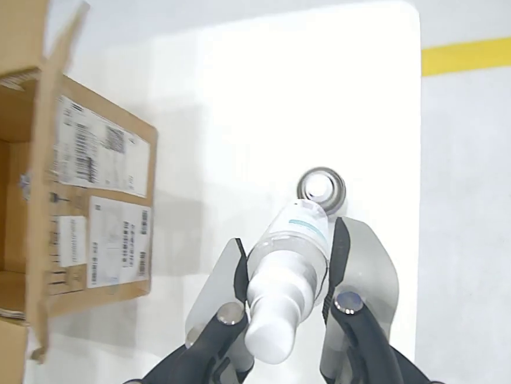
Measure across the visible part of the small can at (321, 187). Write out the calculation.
Physical size ≈ 4.2 cm
Edges: (302, 176), (344, 200)
Size in pixels = √((344 − 302)² + (200 − 176)²) = 48 px
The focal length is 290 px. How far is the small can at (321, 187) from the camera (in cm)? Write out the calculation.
Depth = focal length × physical size / size in pixels = 290 × 4.2 / 48 = 25.4 cm
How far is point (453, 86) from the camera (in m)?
0.84
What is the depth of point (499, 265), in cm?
78.0
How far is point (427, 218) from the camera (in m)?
0.84
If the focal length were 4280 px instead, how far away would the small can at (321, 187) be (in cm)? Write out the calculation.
Depth = focal length × physical size / size in pixels = 4280 × 4.2 / 48 = 374.5 cm
